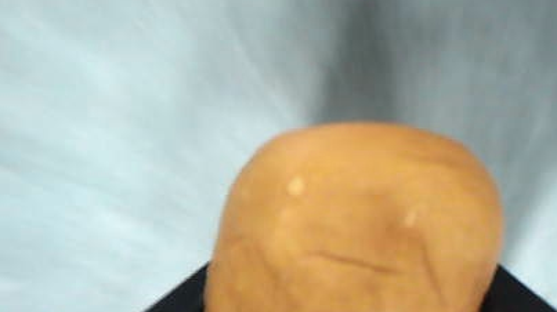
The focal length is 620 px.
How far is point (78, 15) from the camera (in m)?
0.146
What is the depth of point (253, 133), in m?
0.153
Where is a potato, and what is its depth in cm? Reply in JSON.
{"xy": [353, 265], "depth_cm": 8.6}
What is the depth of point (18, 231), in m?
0.168
